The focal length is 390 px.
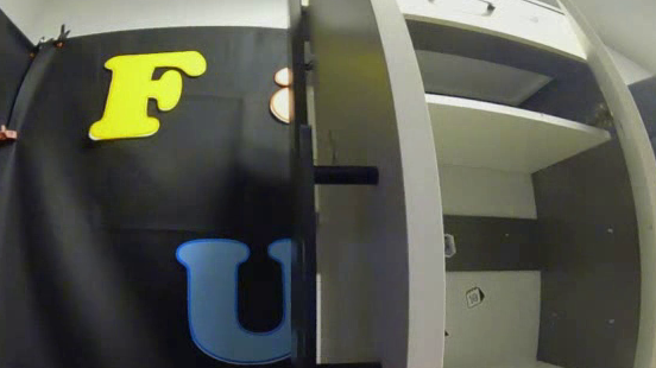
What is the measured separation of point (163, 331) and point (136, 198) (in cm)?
35.8

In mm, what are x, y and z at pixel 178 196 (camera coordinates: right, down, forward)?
(-346, 23, 845)

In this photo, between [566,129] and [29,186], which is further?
[29,186]

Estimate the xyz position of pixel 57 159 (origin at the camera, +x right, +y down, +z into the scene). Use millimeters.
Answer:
(-620, -107, 737)

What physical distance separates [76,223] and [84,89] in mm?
419

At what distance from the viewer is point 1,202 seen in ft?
2.00

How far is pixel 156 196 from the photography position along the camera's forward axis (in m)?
0.82

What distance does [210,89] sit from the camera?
979 millimetres

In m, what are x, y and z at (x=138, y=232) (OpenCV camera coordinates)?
(-0.425, 0.108, 0.775)

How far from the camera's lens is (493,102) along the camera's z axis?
773 mm

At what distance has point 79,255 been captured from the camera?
2.258 ft

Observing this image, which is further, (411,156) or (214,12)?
(214,12)

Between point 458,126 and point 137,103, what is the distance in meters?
0.76

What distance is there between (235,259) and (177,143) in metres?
0.36

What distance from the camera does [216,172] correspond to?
0.90 metres

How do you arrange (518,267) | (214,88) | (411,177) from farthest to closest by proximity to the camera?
(214,88), (518,267), (411,177)

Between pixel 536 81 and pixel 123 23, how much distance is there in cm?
110.6

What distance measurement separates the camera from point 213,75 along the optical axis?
1.00m

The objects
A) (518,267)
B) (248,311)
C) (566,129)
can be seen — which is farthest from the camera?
(248,311)

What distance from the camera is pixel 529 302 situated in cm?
64.1

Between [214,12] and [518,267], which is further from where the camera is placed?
[214,12]

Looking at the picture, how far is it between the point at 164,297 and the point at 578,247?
0.87m

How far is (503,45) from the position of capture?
56.4 centimetres
